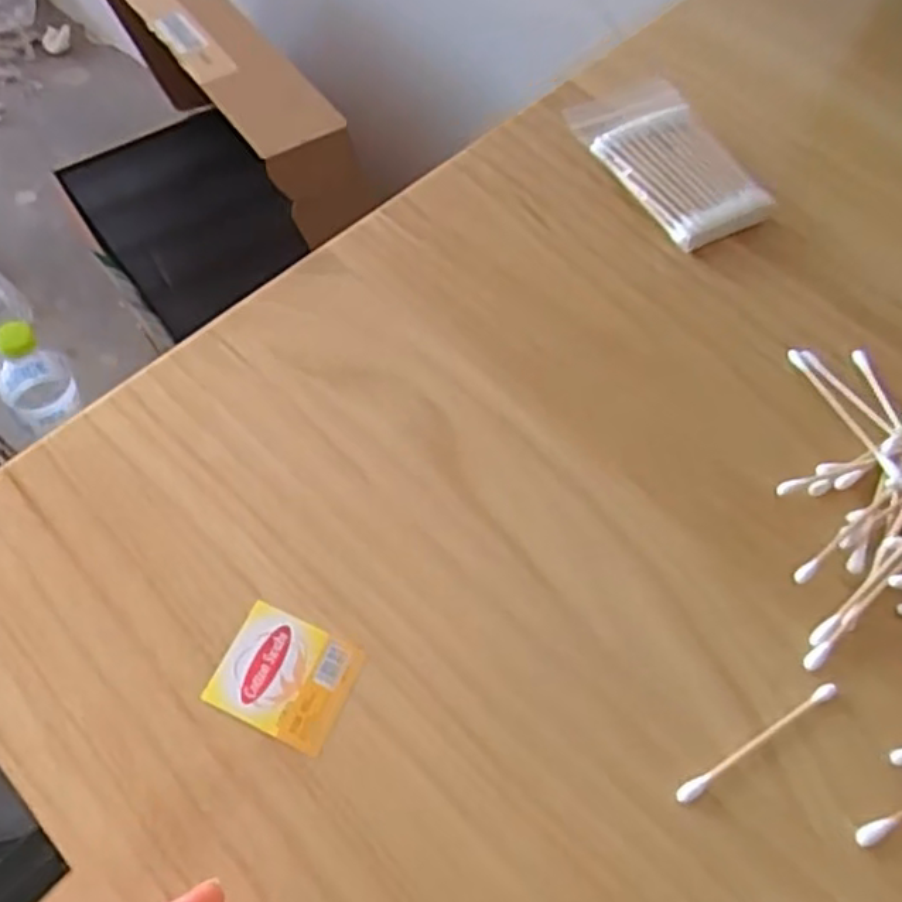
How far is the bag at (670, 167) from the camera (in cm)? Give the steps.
Edges: (610, 95), (736, 233)
Real size ≈ 8.8 cm
Size in the image = √((736 - 610)² + (233 - 95)²) = 187 px
Focal length ≈ 870 px
Distance = focal length · real size / size in the image = 870 · 8.8 / 187 = 40.9 cm
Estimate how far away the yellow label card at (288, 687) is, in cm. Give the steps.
Edges: (227, 648), (341, 706)
Real size ≈ 4.3 cm
Size in the image = √((341 - 227)² + (706 - 648)²) = 128 px
Distance = focal length · real size / size in the image = 870 · 4.3 / 128 = 29.2 cm
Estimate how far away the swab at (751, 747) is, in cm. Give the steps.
Edges: (677, 801), (836, 686)
Real size ≈ 6.5 cm
Size in the image = √((836 - 677)² + (801 - 686)²) = 196 px
Distance = focal length · real size / size in the image = 870 · 6.5 / 196 = 28.9 cm
